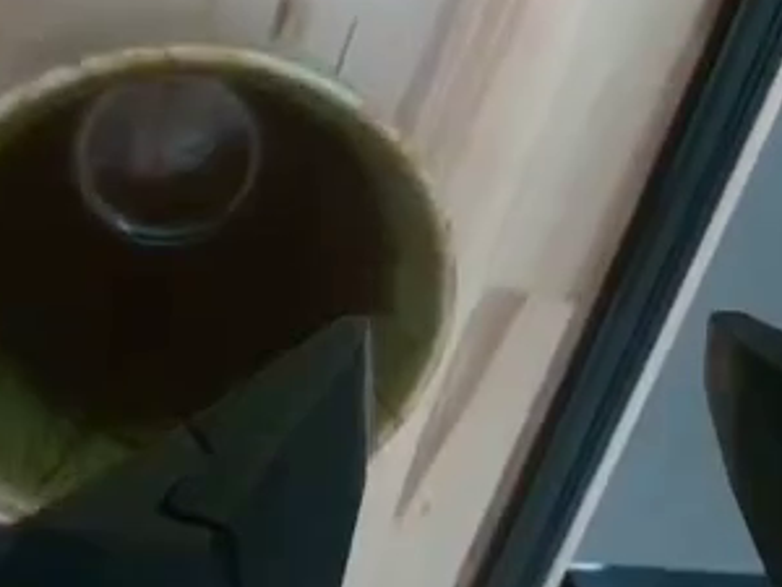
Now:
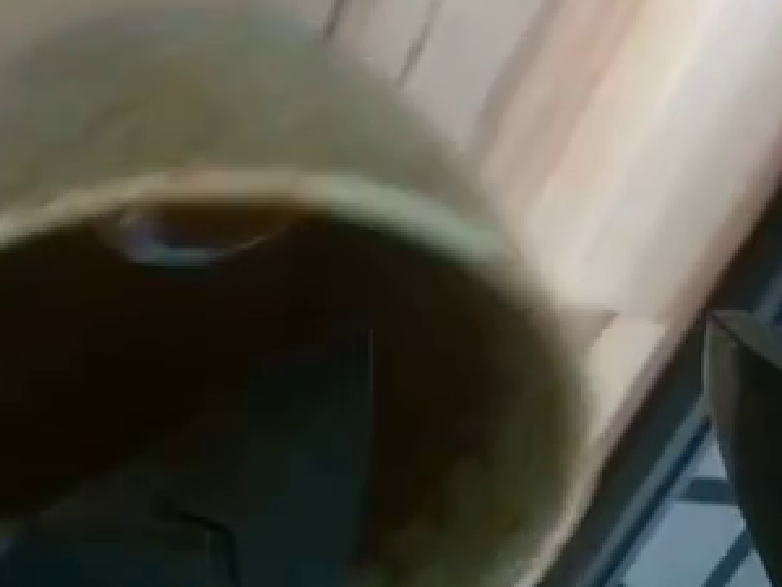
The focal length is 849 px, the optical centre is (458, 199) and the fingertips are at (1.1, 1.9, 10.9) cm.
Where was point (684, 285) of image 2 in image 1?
[584, 263]
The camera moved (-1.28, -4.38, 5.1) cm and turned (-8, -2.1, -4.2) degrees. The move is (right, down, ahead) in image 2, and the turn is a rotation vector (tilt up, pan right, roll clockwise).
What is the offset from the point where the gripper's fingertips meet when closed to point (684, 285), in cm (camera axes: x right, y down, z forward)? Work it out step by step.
In image 1: (584, 263)
Lens distortion: small
With the camera's turn undone = (584, 263) rotated by (8, 2.1, 4.2) degrees = (615, 155)
Disparity in y = 155 - 285 = -130 px
Pixels from centre = 155 - 199 = -44 px
Depth = (focal length × move down - pixels from centre × move ahead) / disparity = (849 × (-4.38) - (-44) × 5.1) / (-130) = (-3718.62 - (-224.4)) / (-130) = -3494.22 / (-130) = 26.9 cm
Right of the camera = (x - centre x) × depth / focal length = (684 - 458) × 26.9 / 849 = 7.2 cm
Down from the camera = (y - centre y) × depth / focal length = (285 - 199) × 26.9 / 849 = 2.7 cm
Offset = (right, down, depth) - fingertips = (7.2, 2.7, 26.9) - (1.1, 1.9, 10.9) = (6.1, 0.8, 16.0) cm
Would the fingertips close on that exact spot? no
